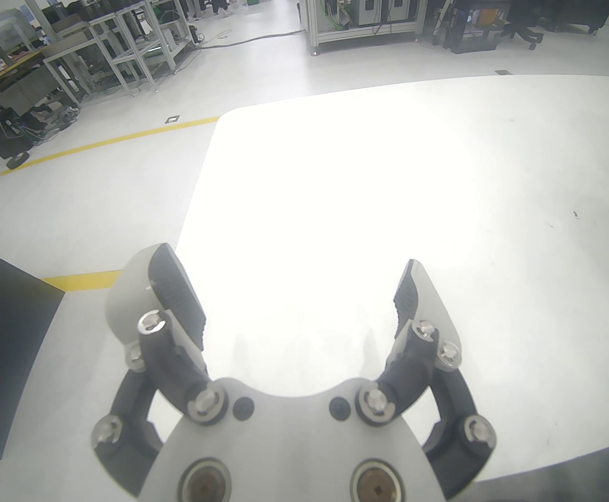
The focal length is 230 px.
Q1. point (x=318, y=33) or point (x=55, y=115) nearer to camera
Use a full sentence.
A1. Between point (x=318, y=33) and point (x=55, y=115), the one closer to the camera is point (x=318, y=33).

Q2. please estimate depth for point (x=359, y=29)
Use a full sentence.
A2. The depth of point (x=359, y=29) is 2.41 meters.

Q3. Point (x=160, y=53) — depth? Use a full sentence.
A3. From the viewpoint of this photo, point (x=160, y=53) is 3.16 meters away.

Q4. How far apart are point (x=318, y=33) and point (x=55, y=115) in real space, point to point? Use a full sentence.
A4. The distance separating point (x=318, y=33) and point (x=55, y=115) is roughly 4.10 meters.

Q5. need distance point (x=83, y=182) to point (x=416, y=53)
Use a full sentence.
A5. Measured in 3D, the distance from point (x=83, y=182) to point (x=416, y=53) is 3.63 meters.

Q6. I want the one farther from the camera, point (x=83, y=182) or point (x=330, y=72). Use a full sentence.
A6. Of point (x=83, y=182) and point (x=330, y=72), the one farther from the camera is point (x=330, y=72).

